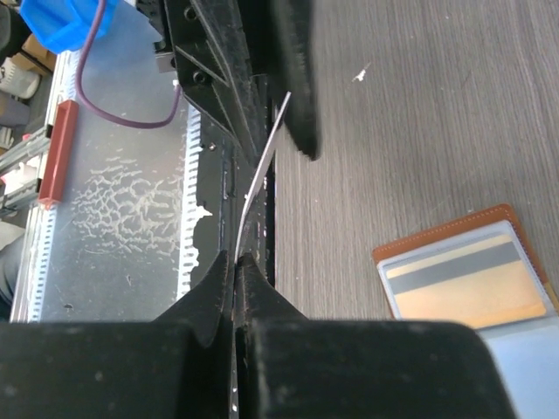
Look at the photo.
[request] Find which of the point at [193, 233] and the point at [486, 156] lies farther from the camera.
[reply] the point at [193, 233]
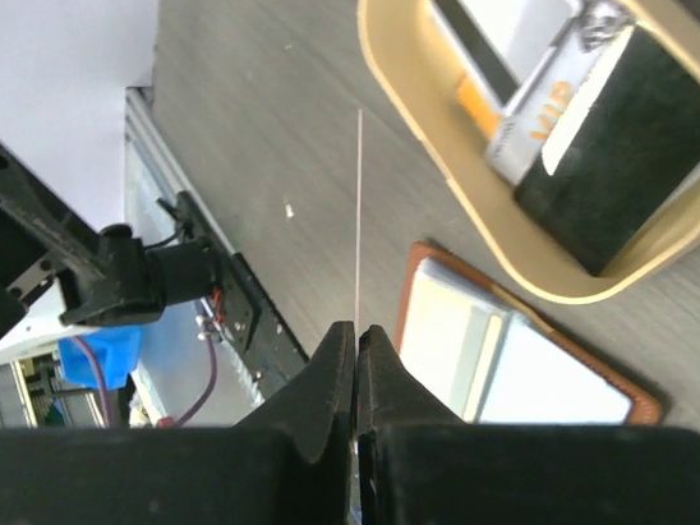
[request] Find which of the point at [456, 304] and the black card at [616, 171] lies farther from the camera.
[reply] the point at [456, 304]
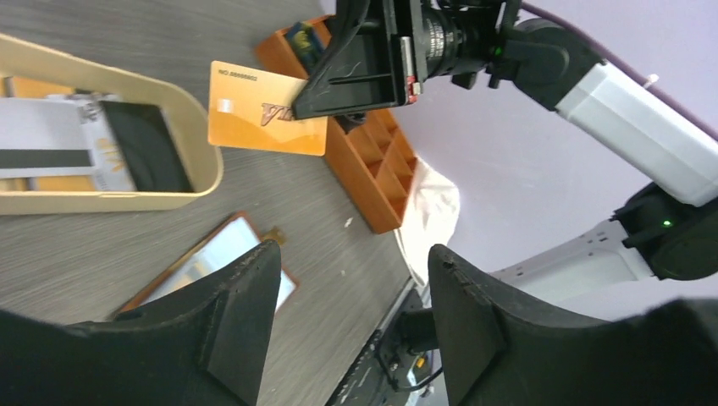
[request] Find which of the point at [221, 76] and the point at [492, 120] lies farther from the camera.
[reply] the point at [492, 120]
